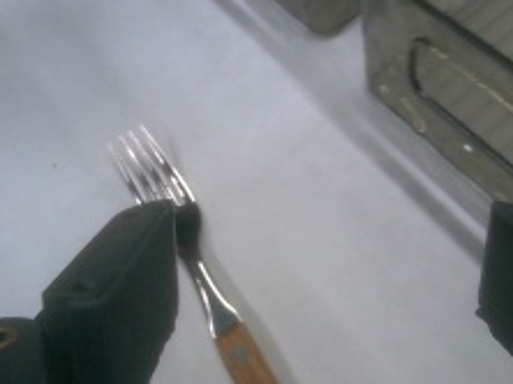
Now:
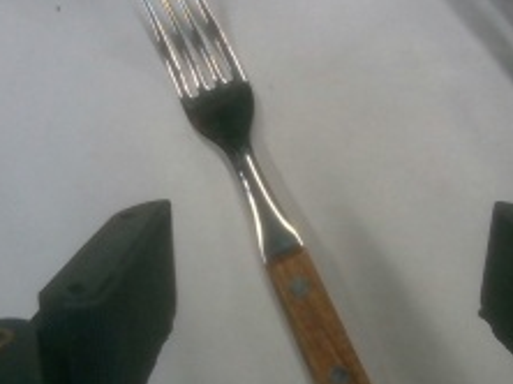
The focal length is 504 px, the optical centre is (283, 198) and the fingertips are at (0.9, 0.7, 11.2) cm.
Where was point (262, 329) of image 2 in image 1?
out of view
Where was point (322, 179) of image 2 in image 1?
[256, 270]
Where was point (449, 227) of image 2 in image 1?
[355, 294]
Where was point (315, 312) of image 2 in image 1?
[254, 371]
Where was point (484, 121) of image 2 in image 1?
[373, 211]
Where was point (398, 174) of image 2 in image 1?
[313, 258]
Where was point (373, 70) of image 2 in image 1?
[288, 183]
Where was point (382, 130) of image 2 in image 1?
[298, 227]
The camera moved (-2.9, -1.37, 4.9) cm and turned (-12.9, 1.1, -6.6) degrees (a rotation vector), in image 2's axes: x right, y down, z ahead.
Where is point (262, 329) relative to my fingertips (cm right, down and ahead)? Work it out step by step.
In image 1: out of view, so can't triangulate
Depth by eye ~ 15.5 cm
Right of the camera = (x - centre x) * depth / focal length = (262 - 283) * 15.5 / 504 = -0.6 cm
Down from the camera = (y - centre y) * depth / focal length = (329 - 198) * 15.5 / 504 = 4.0 cm
Offset = (right, down, depth) - fingertips = (-0.6, 4.0, 15.5) - (0.9, 0.7, 11.2) = (-1.5, 3.3, 4.3) cm
Between the fingers? no
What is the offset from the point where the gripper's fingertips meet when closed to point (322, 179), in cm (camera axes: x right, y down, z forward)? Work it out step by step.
In image 1: (256, 270)
Lens distortion: small
Corrected for the turn = (256, 270) rotated by (12.9, -1.1, 6.6) degrees = (245, 152)
Shift in x = 245 - 322 = -77 px
Pixels from centre = 245 - 283 = -38 px
Depth = (focal length * move right - pixels from centre * move ahead) / shift = (504 * (-2.9) - (-38) * 4.9) / (-77) = (-1461.6 - (-186.2)) / (-77) = -1275.4 / (-77) = 16.6 cm
Right of the camera = (x - centre x) * depth / focal length = (322 - 283) * 16.6 / 504 = 1.3 cm
Down from the camera = (y - centre y) * depth / focal length = (179 - 198) * 16.6 / 504 = -0.6 cm
Offset = (right, down, depth) - fingertips = (1.3, -0.6, 16.6) - (0.9, 0.7, 11.2) = (0.4, -1.3, 5.4) cm
Between the fingers? no
